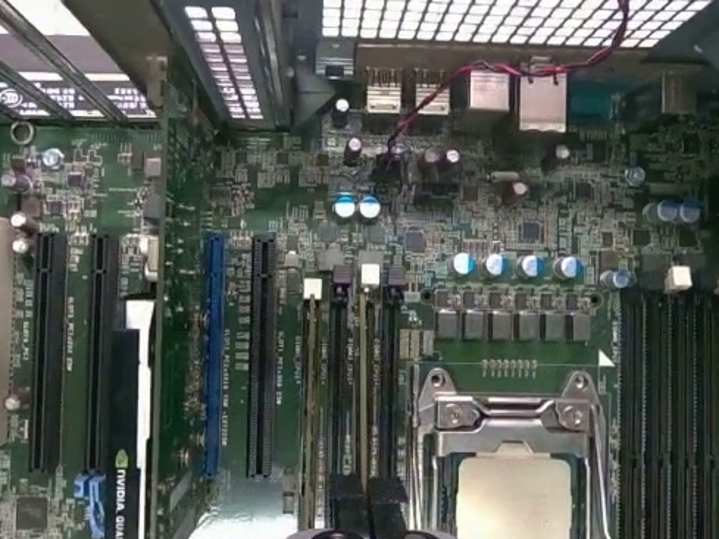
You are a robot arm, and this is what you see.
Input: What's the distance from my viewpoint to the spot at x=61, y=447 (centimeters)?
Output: About 21.4 centimeters.
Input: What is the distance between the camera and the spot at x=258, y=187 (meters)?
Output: About 0.226 meters.
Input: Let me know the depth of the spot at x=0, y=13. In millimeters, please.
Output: 138 millimeters from the camera.
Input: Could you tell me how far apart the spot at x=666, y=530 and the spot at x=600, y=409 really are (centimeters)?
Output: 5.4 centimeters
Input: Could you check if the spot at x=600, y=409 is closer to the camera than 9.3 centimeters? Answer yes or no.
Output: no
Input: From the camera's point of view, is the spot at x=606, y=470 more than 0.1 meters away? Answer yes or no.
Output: yes
